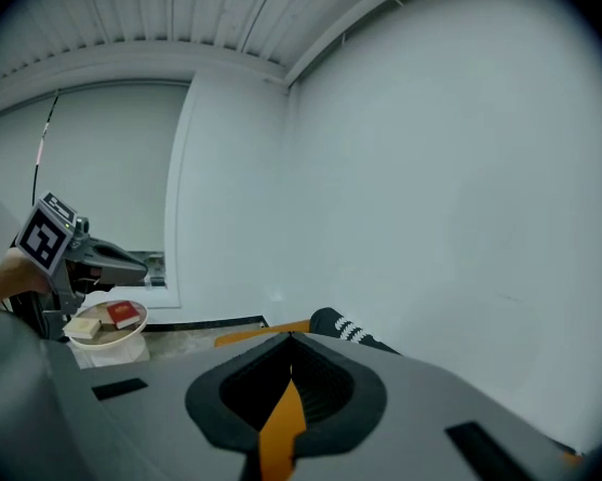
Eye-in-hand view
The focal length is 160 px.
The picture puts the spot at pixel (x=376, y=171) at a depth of 735 millimeters.
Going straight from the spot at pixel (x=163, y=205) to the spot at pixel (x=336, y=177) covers 1456 millimeters.
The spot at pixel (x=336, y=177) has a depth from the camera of 963 millimeters.
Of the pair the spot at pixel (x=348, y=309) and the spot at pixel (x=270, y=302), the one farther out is the spot at pixel (x=270, y=302).
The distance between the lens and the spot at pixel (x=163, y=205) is 1177 millimeters.
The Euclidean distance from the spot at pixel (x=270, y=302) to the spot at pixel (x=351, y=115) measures 1620 millimeters.
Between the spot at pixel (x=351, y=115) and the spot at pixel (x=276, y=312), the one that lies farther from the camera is the spot at pixel (x=276, y=312).
